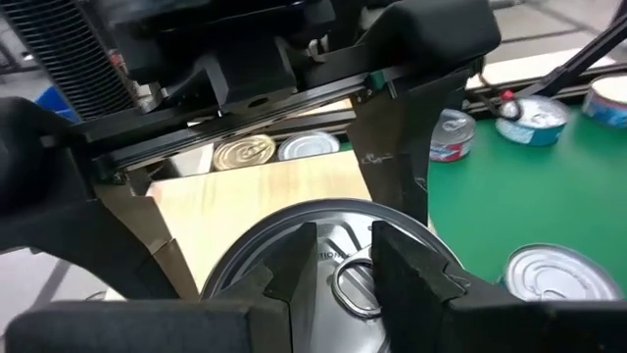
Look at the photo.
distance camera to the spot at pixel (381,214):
11.9 cm.
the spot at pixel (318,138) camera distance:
41.5 cm.
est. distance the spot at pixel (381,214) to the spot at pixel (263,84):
6.4 cm.
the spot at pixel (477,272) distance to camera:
28.9 cm.
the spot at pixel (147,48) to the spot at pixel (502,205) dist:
35.6 cm.
